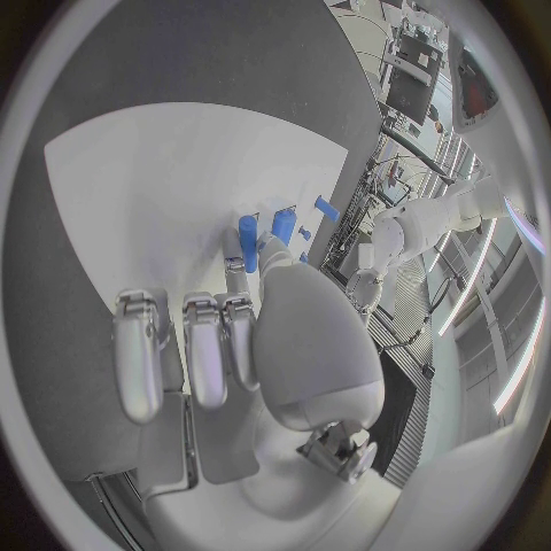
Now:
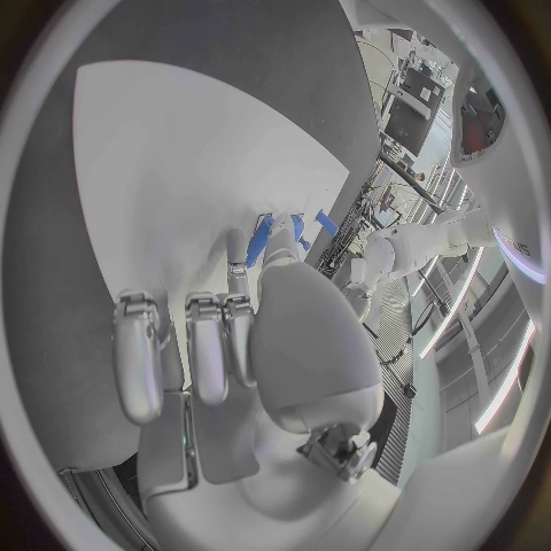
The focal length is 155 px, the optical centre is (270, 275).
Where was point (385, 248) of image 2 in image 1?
[393, 229]
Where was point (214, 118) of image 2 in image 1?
[176, 139]
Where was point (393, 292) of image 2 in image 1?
[408, 268]
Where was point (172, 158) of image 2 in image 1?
[144, 189]
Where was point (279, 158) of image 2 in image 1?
[259, 155]
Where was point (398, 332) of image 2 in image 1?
[415, 310]
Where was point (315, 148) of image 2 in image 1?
[301, 135]
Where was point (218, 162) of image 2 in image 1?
[191, 178]
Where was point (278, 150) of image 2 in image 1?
[256, 148]
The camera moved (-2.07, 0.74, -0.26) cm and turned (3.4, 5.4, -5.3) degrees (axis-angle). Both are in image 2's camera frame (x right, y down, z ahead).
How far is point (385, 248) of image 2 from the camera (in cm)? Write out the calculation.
Same point in image 1: (393, 229)
Lens distortion: too large to triangulate
Depth ≈ 31.6 cm
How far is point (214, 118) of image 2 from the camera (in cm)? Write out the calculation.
Same point in image 1: (176, 139)
Lens distortion: too large to triangulate
Depth ≈ 6.4 cm
